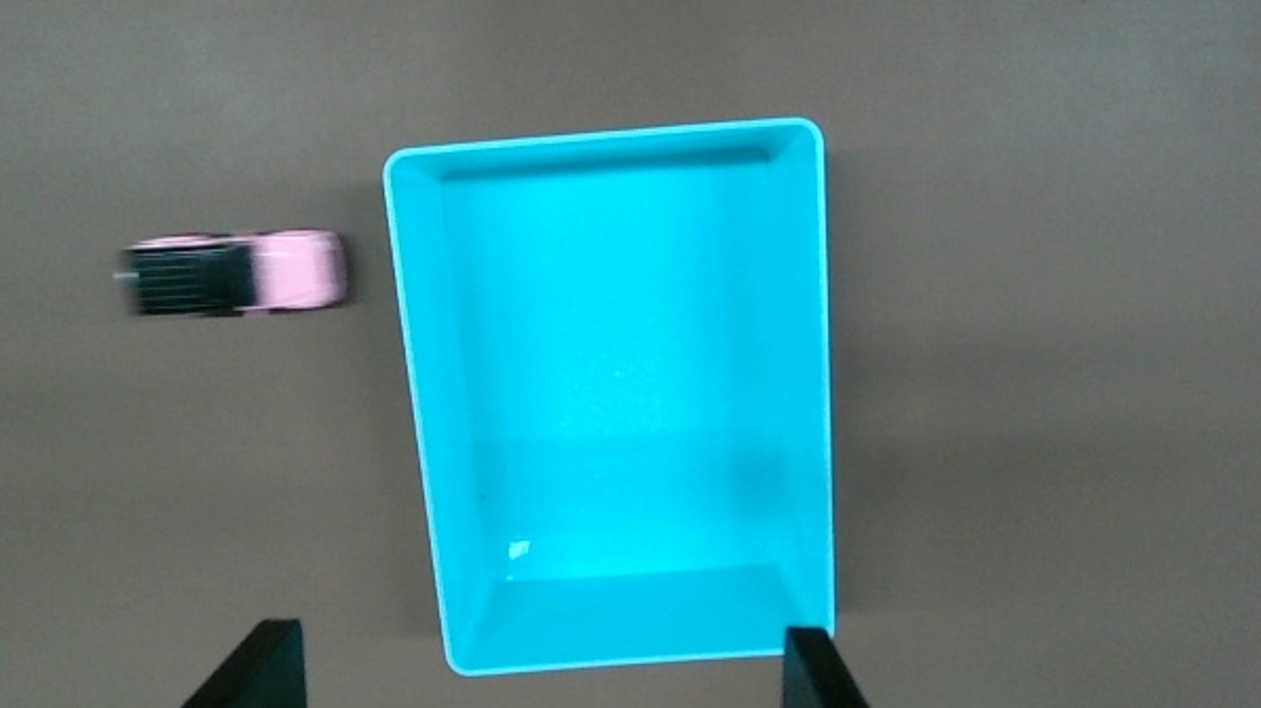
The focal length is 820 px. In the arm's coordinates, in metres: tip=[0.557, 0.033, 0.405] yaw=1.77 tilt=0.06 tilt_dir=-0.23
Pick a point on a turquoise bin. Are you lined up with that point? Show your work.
Turquoise bin: pixel (611, 294)
Going straight down, the gripper lands at: (597, 333)
Offset right in the picture ≈ 0.009 m
Offset up in the picture ≈ 0.026 m
Picture right, in the arm's axes = (cos(yaw), sin(yaw)) = (cos(1.77), sin(1.77)) = (-0.198, 0.980)
Picture up, in the arm's axes = (-sin(yaw), cos(yaw)) = (-0.980, -0.198)
Move = offset right * picture right + offset up * picture up = 0.009 * (-0.198, 0.980) + 0.026 * (-0.980, -0.198) = (-0.027, 0.004) m
Target = tip + move = (0.557, 0.033) + (-0.027, 0.004) = (0.530, 0.037) m
Distance to move = sqrt((-0.027)^2 + 0.004^2) = 0.027 m
Lined up (within 0.02 m)? 0.027 >= 0.02, so no
